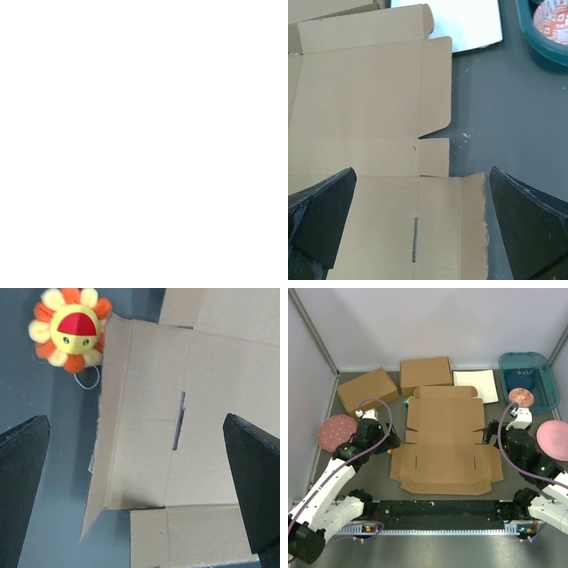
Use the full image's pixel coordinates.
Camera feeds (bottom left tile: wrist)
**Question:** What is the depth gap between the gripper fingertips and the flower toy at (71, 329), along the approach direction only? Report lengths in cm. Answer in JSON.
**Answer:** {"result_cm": 10.3}

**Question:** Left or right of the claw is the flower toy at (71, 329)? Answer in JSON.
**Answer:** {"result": "left"}

